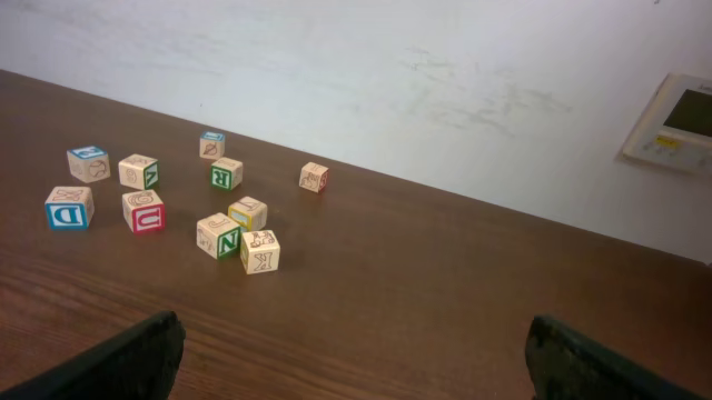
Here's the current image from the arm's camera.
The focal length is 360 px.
Input: For pixel 539,336 and pixel 397,366, whose distance to the camera is larger?
Output: I'd go with pixel 397,366.
Input: For pixel 136,131 and pixel 335,358, whose distance to the camera is larger?
Output: I'd go with pixel 136,131.
Input: For pixel 57,155 and pixel 25,342, whose distance to the camera is larger?
Output: I'd go with pixel 57,155.
Input: How far off is pixel 594,379 from whoever took this picture?
Output: I'd say 6.9 cm.
